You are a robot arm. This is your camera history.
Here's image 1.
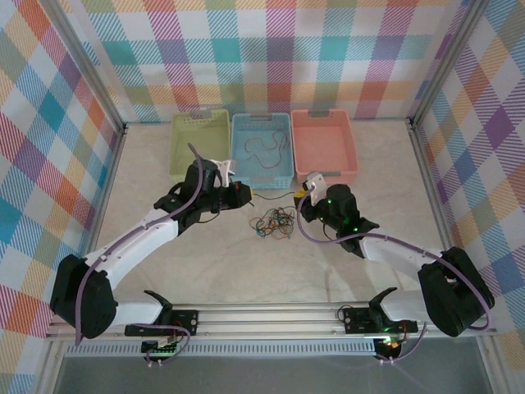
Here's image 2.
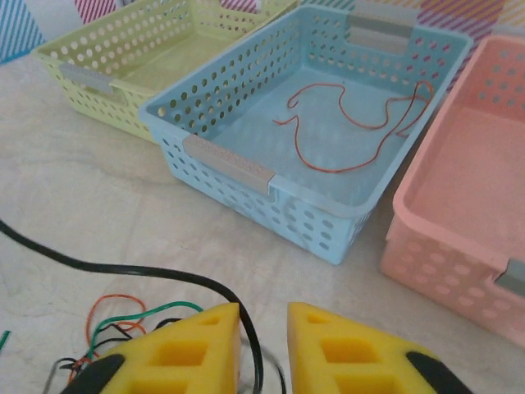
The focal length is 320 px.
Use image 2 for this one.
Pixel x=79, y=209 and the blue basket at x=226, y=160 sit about 0.182 m from each other.
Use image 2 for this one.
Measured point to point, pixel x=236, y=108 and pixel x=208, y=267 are 0.201 m apart.
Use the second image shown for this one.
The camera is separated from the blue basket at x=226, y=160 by 0.226 m.
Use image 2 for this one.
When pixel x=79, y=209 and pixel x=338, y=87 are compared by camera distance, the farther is pixel x=338, y=87.
